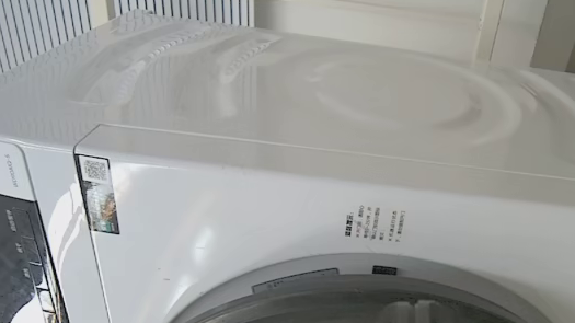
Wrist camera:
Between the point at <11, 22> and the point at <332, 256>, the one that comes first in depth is the point at <332, 256>.
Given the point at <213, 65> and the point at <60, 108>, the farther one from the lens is the point at <213, 65>.
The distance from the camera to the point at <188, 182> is 16.5 inches.
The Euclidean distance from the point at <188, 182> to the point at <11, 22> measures 37.4 inches.
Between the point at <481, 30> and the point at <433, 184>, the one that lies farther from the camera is the point at <481, 30>.
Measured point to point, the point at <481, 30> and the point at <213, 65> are 25.2 inches apart.
